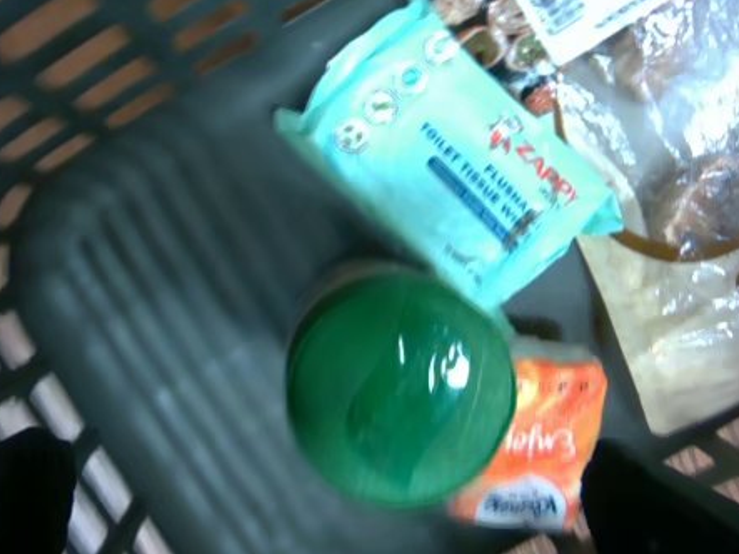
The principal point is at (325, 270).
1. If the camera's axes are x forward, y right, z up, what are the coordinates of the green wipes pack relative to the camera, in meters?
0.207, 0.053, 0.037
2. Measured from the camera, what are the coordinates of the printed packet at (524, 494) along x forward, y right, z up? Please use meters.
0.211, 0.078, -0.088
